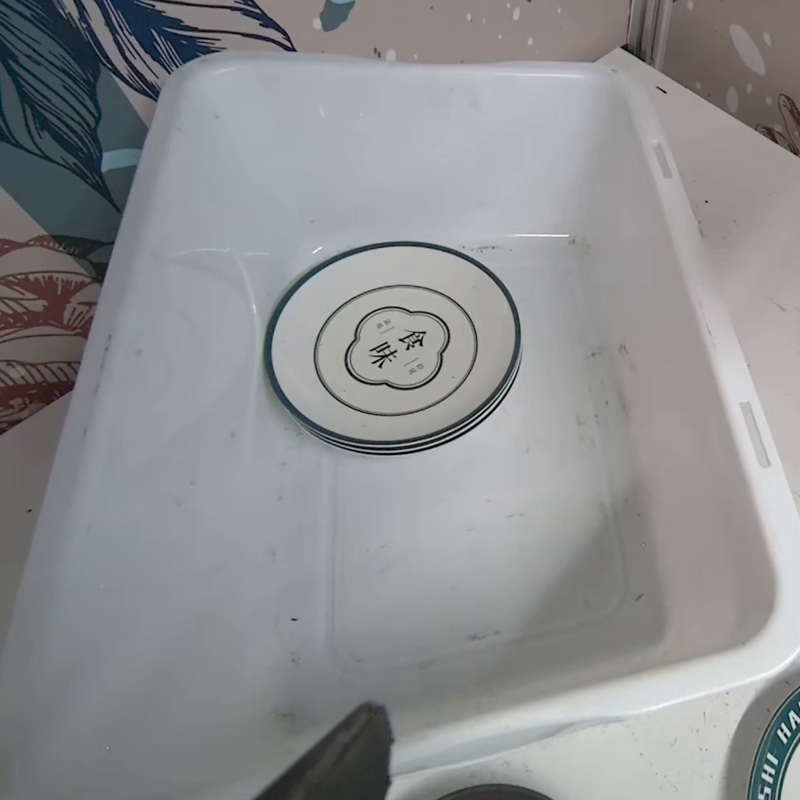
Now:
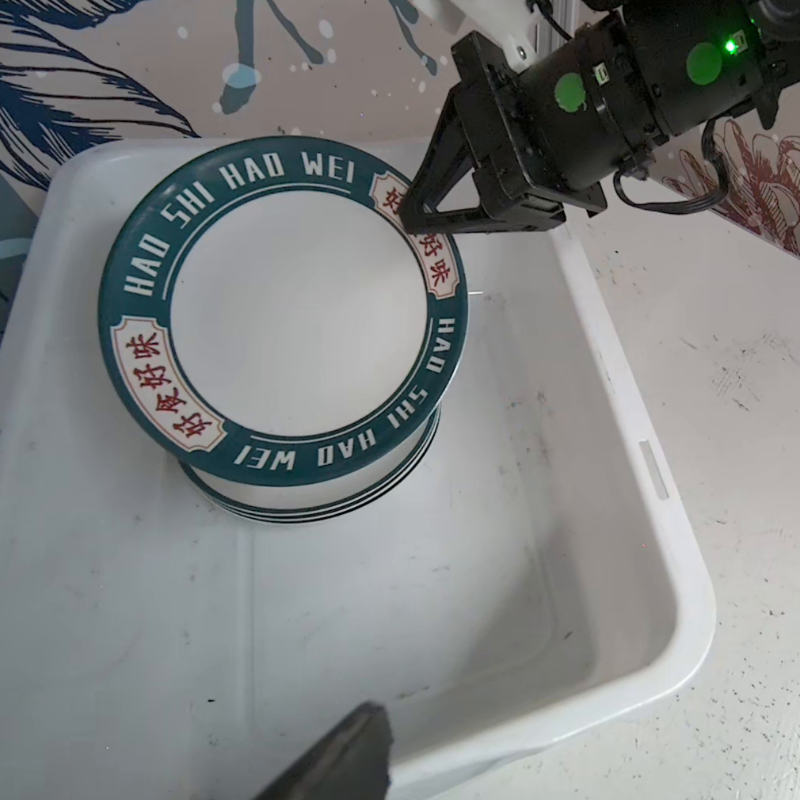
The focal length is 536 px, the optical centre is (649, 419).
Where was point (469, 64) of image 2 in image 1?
moved
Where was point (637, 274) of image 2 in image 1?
[726, 227]
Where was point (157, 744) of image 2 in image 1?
[245, 655]
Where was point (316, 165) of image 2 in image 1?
moved
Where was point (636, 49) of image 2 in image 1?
moved
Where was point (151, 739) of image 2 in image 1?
[240, 649]
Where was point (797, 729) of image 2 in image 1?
out of view
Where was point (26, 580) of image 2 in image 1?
[133, 485]
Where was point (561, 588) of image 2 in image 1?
[634, 548]
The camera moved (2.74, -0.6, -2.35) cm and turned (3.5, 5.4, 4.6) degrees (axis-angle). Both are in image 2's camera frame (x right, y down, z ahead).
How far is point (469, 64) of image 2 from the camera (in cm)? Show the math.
Match in image 1: it moved, so can't triangulate
Estimated depth ≈ 23.0 cm
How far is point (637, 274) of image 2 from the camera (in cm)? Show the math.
Match in image 1: (726, 227)
Lens distortion: small, but non-square pixels can throw off triangulation
Estimated depth ≈ 61.6 cm
